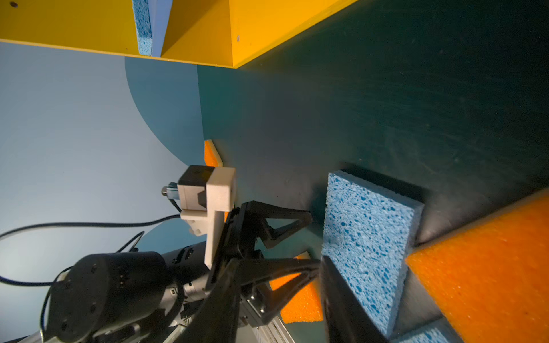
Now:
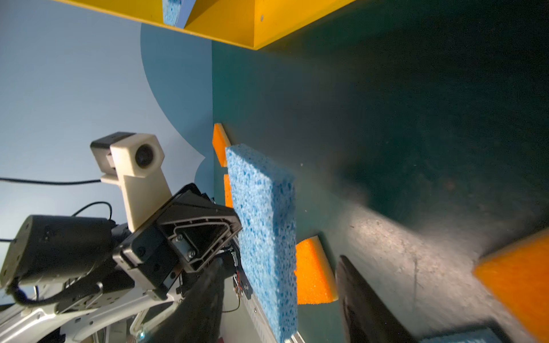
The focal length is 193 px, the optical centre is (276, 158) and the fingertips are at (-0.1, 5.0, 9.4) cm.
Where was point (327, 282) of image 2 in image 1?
[318, 300]
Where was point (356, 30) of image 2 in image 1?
[323, 48]
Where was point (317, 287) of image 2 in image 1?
[310, 305]
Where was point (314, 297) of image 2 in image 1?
[308, 314]
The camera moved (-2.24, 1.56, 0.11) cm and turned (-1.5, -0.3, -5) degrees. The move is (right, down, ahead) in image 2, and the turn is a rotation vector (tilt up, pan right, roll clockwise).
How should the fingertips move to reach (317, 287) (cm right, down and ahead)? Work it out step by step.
Same point in image 1: (310, 305)
Lens distortion: small
Without the rotation = (310, 305) rotated by (1.5, 0.3, 5) degrees = (298, 300)
Parallax in x = 298 − 317 = -19 px
Pixels from centre = 298 − 276 = 22 px
Depth = (focal length × move right − pixels from centre × move ahead) ÷ parallax = (193 × (-2.24) − 22 × 0.11) ÷ (-19) = (-432.32 − 2.42) ÷ (-19) = -434.74 ÷ (-19) = 22.9 cm
Right of the camera ≈ 4.9 cm
Down from the camera ≈ 14.5 cm
From the fingertips = (right, down, depth) − fingertips = (4.9, 14.5, 22.9) − (-0.1, 5.0, 9.4) = (5.0, 9.5, 13.5) cm
Between the fingers? no
